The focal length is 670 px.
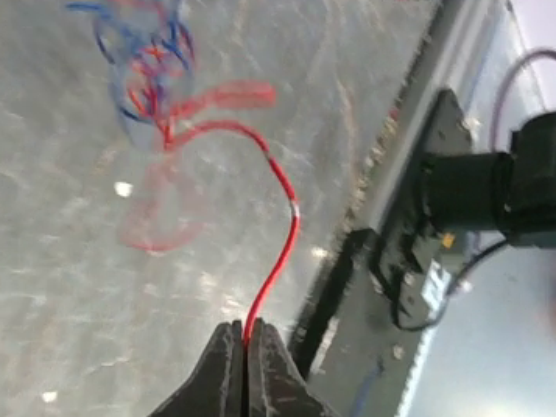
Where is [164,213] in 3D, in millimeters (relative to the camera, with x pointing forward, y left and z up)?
(331, 56, -3)

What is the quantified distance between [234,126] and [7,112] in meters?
0.139

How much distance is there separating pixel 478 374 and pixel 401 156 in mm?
245

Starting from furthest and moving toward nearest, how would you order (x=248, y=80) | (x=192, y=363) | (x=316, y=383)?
(x=316, y=383), (x=248, y=80), (x=192, y=363)

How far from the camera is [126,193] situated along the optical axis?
31.4cm

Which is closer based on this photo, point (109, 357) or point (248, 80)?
point (109, 357)

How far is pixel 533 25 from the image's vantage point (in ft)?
2.492

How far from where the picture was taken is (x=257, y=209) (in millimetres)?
391

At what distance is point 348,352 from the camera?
455 mm

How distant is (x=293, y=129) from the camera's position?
0.421 metres

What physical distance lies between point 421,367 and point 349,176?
0.581 feet

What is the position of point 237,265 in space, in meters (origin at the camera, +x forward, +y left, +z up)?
(0.373, 0.023, -0.032)

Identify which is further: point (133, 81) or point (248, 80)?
point (248, 80)

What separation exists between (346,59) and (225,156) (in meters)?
0.150

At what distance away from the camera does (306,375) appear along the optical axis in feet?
1.383

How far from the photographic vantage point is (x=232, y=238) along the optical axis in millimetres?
371

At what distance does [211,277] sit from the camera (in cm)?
35.5

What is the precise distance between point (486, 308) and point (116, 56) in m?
0.476

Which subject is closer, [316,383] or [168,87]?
[168,87]

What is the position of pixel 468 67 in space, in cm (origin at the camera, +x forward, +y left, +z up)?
(64.4, -17.7, 13.1)

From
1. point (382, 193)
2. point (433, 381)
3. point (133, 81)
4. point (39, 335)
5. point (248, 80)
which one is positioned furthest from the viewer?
point (433, 381)

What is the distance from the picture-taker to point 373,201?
494 mm

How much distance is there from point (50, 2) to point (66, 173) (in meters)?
0.073
